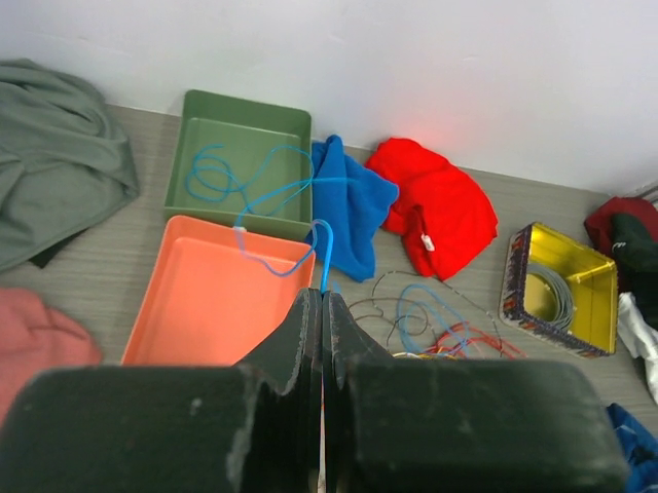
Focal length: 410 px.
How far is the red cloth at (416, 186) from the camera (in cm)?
63.5
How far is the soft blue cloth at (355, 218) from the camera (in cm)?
60.5
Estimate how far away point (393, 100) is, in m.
0.579
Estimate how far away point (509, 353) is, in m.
0.605
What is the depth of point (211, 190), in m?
0.569
